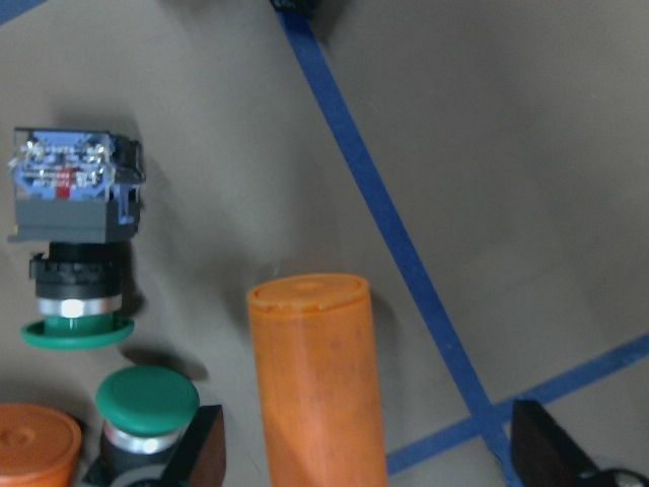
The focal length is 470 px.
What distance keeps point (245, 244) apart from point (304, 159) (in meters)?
0.044

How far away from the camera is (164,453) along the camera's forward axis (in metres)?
0.181

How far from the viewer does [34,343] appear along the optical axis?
0.167 metres

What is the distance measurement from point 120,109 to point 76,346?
97 mm

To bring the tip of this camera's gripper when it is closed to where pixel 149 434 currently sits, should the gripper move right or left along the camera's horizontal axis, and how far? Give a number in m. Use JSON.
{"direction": "left", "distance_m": 0.078}

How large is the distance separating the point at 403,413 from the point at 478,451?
0.130 ft

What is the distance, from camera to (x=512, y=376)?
21.1 cm

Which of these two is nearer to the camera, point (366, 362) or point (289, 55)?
point (366, 362)

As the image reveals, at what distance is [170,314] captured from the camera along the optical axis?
8.12 inches

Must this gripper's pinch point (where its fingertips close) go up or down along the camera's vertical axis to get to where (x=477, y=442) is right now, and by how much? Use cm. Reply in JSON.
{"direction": "down", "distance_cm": 3.3}

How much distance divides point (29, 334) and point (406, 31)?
0.185 metres

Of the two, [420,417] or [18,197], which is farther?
[420,417]

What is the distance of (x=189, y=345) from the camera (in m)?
0.208

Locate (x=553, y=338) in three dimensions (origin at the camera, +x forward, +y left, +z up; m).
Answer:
(0.210, -0.101, -0.041)

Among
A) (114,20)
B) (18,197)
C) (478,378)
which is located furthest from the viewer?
(478,378)

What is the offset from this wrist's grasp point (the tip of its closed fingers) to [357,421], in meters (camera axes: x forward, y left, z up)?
(0.009, 0.001, -0.006)

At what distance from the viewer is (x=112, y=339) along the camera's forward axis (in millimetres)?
173

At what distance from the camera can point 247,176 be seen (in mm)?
199

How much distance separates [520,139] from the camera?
0.199m

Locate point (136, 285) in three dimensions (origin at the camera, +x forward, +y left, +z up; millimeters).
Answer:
(205, 83, -17)

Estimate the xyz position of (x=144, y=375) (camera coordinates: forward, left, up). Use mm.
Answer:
(191, 74, -53)

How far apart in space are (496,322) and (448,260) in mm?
35

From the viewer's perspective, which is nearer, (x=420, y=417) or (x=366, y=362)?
(x=366, y=362)

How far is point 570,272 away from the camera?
0.676 ft

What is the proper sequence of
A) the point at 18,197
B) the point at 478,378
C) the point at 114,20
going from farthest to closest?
the point at 478,378 > the point at 114,20 > the point at 18,197

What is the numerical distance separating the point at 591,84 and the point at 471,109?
52 mm

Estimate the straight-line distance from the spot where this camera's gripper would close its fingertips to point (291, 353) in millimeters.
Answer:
32
